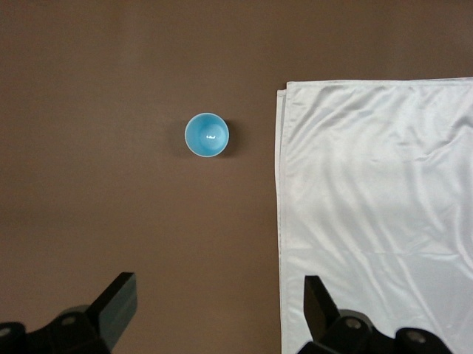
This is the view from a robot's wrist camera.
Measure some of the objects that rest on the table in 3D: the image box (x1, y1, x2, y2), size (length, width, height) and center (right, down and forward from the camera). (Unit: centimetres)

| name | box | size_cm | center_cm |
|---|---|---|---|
| blue cup | [185, 113, 229, 157] | [7.8, 7.4, 5.9] | [-5.4, -8.0, 55.0] |

